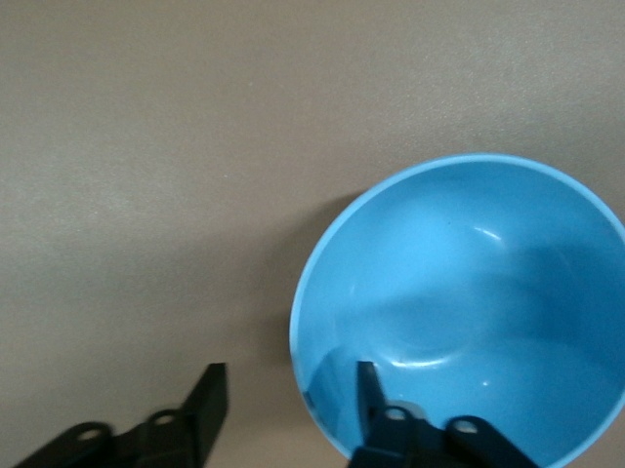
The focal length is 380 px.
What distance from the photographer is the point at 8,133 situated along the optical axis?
0.179 m

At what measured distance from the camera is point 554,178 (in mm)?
132

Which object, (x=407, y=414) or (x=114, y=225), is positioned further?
(x=114, y=225)

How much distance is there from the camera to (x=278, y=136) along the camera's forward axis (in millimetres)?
180

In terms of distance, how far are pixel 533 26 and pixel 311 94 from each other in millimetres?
108

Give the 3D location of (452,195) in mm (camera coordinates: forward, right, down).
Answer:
(164, 60, -19)

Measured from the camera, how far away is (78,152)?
180mm

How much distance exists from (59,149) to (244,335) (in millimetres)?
128

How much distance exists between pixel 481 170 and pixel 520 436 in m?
0.116

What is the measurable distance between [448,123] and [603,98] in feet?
0.244

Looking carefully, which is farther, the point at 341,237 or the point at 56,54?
the point at 56,54

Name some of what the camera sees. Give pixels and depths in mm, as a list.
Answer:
- bowl (469, 292): 182 mm

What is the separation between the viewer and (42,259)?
187 mm

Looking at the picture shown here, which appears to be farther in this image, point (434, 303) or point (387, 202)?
point (434, 303)

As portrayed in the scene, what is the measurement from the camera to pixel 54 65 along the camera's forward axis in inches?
6.88

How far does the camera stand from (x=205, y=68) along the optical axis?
0.175m

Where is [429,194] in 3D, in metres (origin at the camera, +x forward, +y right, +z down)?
(0.166, 0.050, -0.019)

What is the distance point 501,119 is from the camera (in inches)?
7.09
